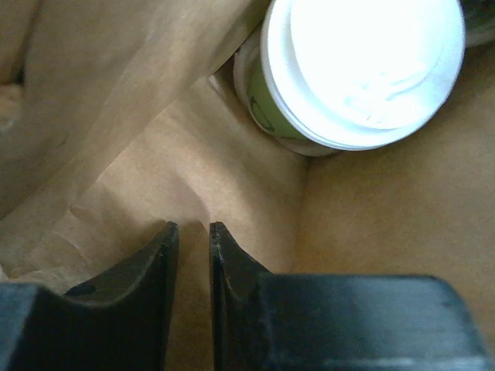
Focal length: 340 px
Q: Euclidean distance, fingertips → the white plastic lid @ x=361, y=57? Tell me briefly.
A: Measured from the fingertips, the white plastic lid @ x=361, y=57 is 10.0 cm away.
